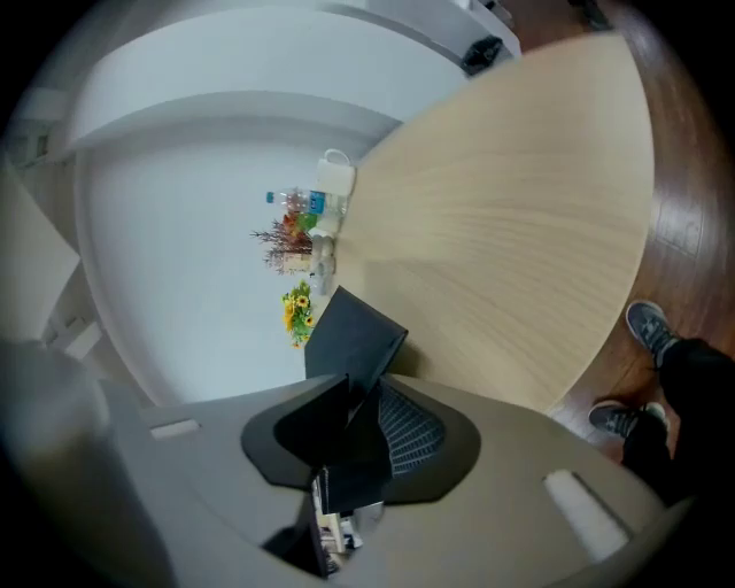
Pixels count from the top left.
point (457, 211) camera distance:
13 centimeters
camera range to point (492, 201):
10 centimeters
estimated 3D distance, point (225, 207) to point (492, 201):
104 centimeters
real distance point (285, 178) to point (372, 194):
70 centimeters
